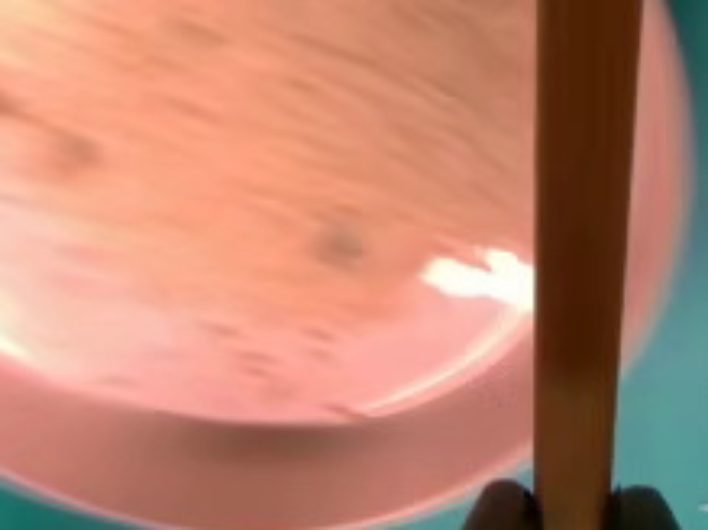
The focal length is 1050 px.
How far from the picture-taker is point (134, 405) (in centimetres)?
25.3

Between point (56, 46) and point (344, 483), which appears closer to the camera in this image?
point (56, 46)

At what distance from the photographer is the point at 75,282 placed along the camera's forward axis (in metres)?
0.238

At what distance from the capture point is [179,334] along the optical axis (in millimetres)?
240

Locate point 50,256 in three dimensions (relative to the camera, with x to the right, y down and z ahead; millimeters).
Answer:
(-61, -2, 235)

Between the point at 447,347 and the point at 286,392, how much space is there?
39 millimetres

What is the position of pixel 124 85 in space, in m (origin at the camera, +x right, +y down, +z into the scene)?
(-0.042, -0.034, 0.208)

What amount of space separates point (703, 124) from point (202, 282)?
0.354ft

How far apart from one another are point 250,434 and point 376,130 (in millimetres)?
84

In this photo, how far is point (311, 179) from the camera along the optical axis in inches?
8.27

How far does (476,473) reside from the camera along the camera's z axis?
22.5 cm

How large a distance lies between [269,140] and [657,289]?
83mm

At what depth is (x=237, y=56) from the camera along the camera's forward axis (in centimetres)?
19.9

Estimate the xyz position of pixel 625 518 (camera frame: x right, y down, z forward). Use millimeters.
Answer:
(22, 20, 84)

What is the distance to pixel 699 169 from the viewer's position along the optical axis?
0.199m

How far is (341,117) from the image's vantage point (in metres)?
0.201

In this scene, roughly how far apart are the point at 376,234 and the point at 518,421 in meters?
0.049

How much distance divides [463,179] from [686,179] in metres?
0.044

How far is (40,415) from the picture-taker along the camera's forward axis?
0.253 metres
